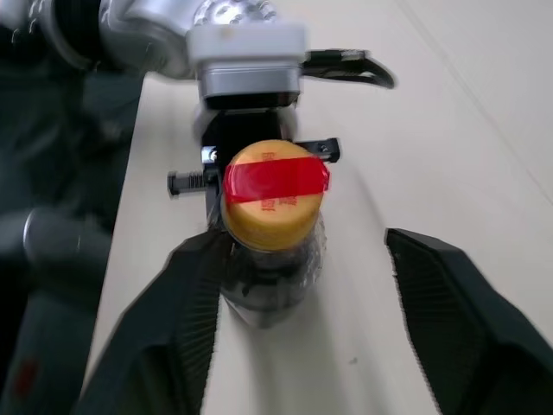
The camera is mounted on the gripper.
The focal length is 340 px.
is the spot at pixel (208,264) more distant from the lens than the spot at pixel (246,368)
Answer yes or no.
No
How far into the scene is the spot at pixel (143,162), counting from the camera?
31.6 centimetres
Tell me the distance from the viewpoint to the spot at pixel (143,204).
28.9 centimetres
Looking at this photo, is the spot at pixel (454,71) or the spot at pixel (232,193) farther from where the picture was taken?
The spot at pixel (454,71)
Camera distance of the spot at pixel (314,218)?
10.1 centimetres
What is the direct line distance between the spot at pixel (143,204) and the spot at pixel (143,162)?
4.9 centimetres
